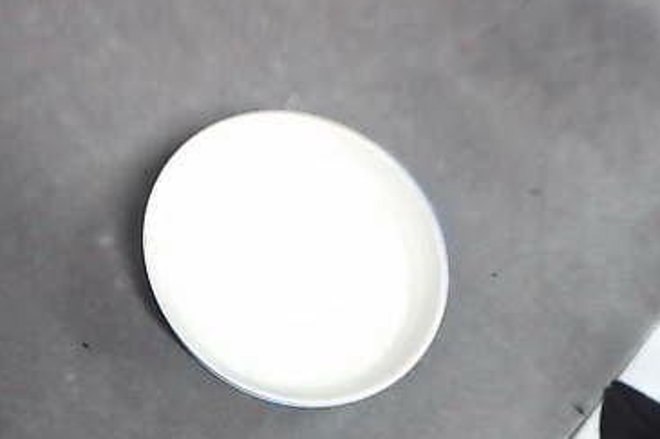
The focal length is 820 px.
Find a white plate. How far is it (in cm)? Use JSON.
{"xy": [293, 242], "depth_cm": 55.1}
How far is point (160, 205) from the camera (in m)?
0.518
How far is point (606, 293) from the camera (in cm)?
60.5
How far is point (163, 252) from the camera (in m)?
0.515
